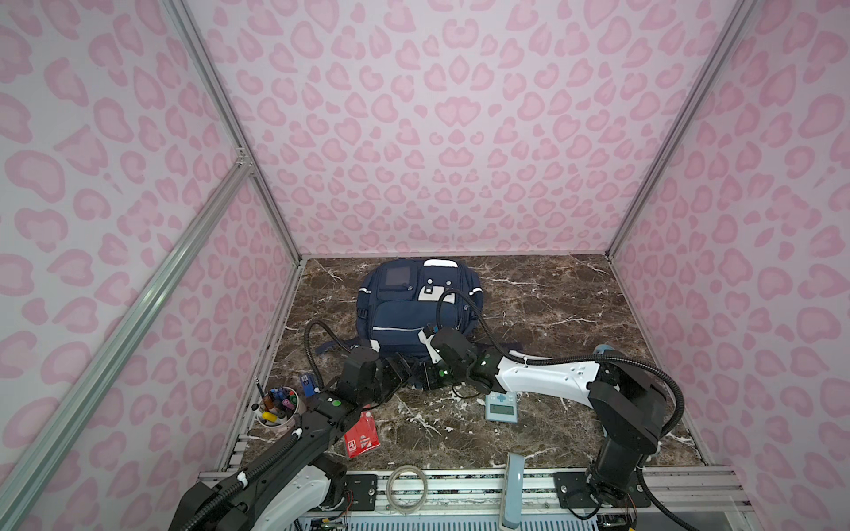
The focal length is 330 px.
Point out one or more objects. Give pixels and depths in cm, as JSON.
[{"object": "aluminium base rail", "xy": [449, 490], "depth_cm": 75.8}, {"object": "coiled white cable", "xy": [411, 467], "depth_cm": 76.7}, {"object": "pink pen cup", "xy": [274, 403], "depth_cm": 74.4}, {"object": "grey-blue bar on rail", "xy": [516, 462], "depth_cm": 75.6}, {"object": "aluminium frame strut", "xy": [157, 285], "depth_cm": 63.9}]
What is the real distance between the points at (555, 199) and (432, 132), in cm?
46.4
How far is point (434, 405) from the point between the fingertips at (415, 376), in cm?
10.8
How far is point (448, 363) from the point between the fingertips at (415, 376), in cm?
18.4
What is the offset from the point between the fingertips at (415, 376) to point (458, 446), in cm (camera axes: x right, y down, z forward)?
10.6, 16.4, -2.7
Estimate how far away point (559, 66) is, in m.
0.813
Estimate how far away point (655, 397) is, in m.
0.486
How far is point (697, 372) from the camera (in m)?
0.884
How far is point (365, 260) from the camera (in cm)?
122.3
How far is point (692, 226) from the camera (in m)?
0.898
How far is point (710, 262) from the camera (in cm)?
84.1
